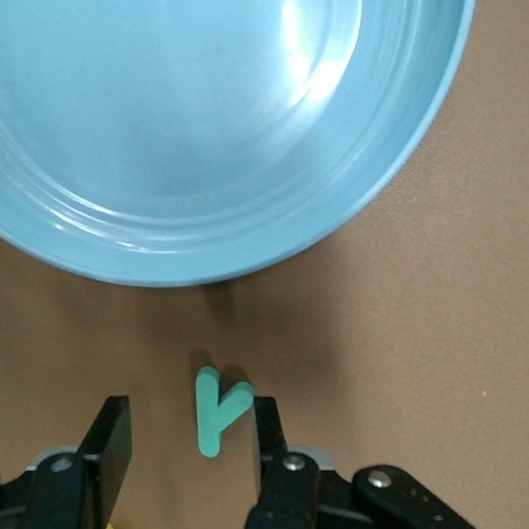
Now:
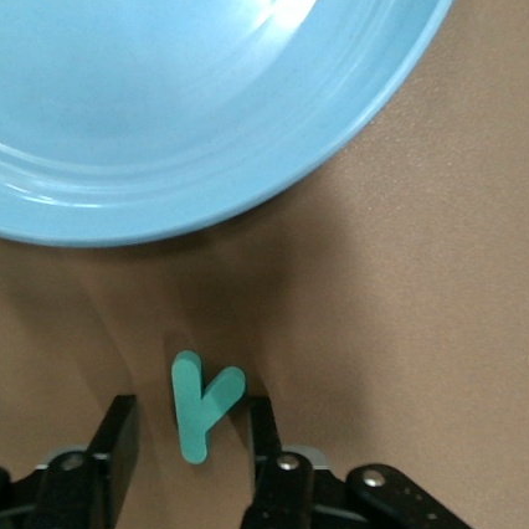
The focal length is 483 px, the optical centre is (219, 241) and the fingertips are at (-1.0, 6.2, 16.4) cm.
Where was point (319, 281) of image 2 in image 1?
[319, 320]
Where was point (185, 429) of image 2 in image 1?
[203, 429]
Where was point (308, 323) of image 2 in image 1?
[307, 352]
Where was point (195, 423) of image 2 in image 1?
[211, 425]
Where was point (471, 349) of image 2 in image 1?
[436, 381]
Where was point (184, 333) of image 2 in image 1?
[207, 353]
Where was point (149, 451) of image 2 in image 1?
[169, 446]
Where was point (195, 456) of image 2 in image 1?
[210, 451]
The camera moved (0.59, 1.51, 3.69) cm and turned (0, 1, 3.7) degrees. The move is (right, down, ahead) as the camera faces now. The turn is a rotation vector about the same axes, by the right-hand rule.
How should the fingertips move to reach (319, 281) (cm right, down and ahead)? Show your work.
In image 1: (319, 320)
Lens distortion: small
With the camera's turn undone = (319, 320) rotated by (0, -1, -3.7) degrees = (315, 313)
Shift in y = 313 − 281 = 32 px
Pixels from centre = 313 − 241 = 72 px
Depth = (focal length × move down − pixels from centre × move ahead) / shift = (483 × 1.51 − 72 × 3.69) / 32 = (729.33 − 265.68) / 32 = 463.65 / 32 = 14.5 cm
Right of the camera = (x − centre x) × depth / focal length = (319 − 219) × 14.5 / 483 = 3.0 cm
Down from the camera = (y − centre y) × depth / focal length = (281 − 241) × 14.5 / 483 = 1.2 cm
Offset = (right, down, depth) − fingertips = (3.0, 1.2, 14.5) − (-1.0, 6.2, 16.4) = (4.0, -5.0, -1.9) cm
Between the fingers? no
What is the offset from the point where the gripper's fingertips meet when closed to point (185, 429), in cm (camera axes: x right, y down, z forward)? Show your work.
In image 1: (203, 429)
Lens distortion: small
With the camera's turn undone = (203, 429) rotated by (0, -1, -3.7) degrees = (207, 430)
Shift in x = 207 − 185 = 22 px
Pixels from centre = 207 − 219 = -12 px
Depth = (focal length × move right − pixels from centre × move ahead) / shift = (483 × 0.59 − (-12) × 3.69) / 22 = (284.97 − (-44.28)) / 22 = 329.25 / 22 = 15.0 cm
Right of the camera = (x − centre x) × depth / focal length = (185 − 219) × 15.0 / 483 = -1.1 cm
Down from the camera = (y − centre y) × depth / focal length = (429 − 241) × 15.0 / 483 = 5.8 cm
Offset = (right, down, depth) − fingertips = (-1.1, 5.8, 15.0) − (-1.0, 6.2, 16.4) = (-0.1, -0.4, -1.4) cm
Between the fingers? yes
